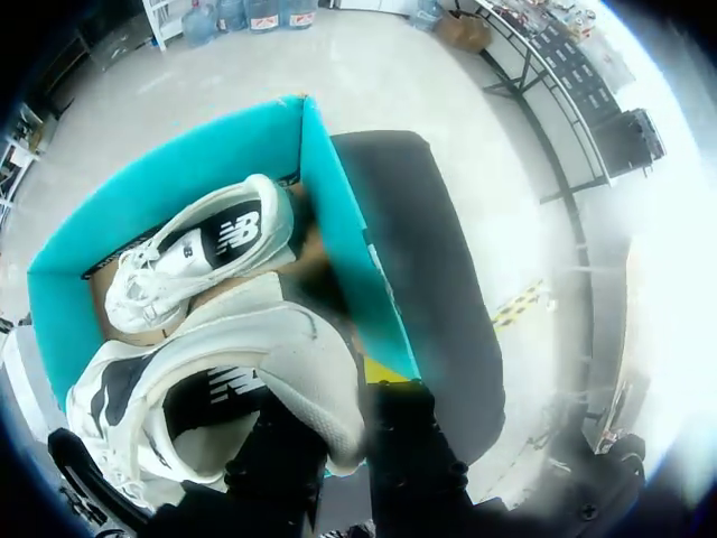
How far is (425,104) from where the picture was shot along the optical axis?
1.264 m

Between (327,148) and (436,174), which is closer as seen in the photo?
(327,148)

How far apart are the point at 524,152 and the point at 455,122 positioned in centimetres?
82.7

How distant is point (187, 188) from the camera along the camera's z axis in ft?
0.613

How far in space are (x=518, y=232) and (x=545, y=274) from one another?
0.479 m

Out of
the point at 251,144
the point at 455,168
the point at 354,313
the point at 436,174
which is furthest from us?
the point at 455,168

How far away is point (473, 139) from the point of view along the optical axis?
52.36 inches

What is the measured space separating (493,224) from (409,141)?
129.9 cm

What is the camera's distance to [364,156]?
1.007ft

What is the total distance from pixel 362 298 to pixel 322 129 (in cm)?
14.2

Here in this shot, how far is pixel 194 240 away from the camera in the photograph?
0.617ft

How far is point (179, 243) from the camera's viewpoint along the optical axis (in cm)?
18.2

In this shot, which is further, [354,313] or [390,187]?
[390,187]

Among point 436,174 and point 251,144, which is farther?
point 436,174

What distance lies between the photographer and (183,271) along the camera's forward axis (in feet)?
0.564

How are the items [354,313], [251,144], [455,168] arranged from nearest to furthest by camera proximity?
1. [251,144]
2. [354,313]
3. [455,168]

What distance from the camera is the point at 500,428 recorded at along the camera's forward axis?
0.361 m

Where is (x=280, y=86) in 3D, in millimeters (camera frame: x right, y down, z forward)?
(-423, -1119, 1059)

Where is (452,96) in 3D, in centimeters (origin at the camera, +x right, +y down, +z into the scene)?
(78.2, -135.0, 132.8)

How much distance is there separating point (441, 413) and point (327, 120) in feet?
4.458

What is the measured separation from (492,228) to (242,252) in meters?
1.516

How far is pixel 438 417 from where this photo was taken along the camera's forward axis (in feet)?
1.058

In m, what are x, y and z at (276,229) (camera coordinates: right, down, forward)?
(-0.061, -0.035, 0.185)
